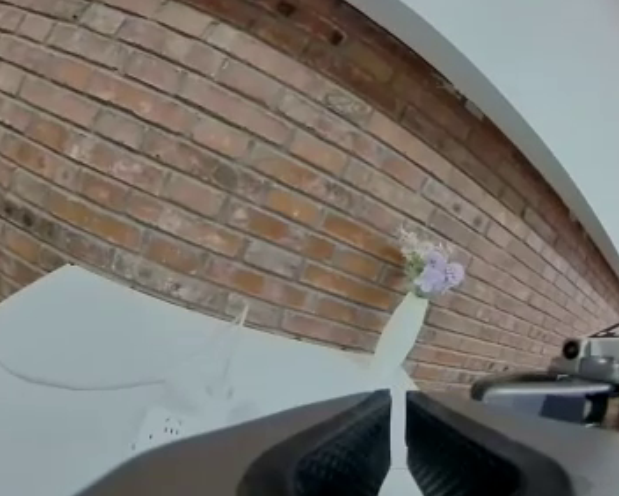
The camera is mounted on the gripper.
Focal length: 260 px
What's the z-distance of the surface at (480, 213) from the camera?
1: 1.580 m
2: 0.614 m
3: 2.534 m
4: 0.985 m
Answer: 2: 0.614 m
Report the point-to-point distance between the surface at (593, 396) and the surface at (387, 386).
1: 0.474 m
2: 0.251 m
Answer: 1: 0.474 m
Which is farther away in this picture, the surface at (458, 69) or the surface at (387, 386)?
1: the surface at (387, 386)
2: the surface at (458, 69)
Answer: 1: the surface at (387, 386)
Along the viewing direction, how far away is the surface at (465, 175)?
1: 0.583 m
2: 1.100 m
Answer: 1: 0.583 m
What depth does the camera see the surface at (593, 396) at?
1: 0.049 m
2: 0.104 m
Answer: 2: 0.104 m
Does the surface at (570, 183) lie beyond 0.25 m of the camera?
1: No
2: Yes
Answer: 2: Yes
